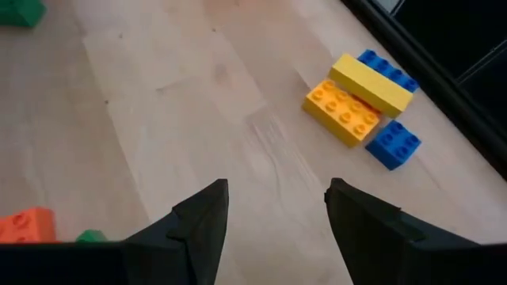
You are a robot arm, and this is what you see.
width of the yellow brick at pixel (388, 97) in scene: 2.7 centimeters.
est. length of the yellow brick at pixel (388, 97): 7.1 centimeters.
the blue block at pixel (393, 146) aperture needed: 3.2 centimeters.
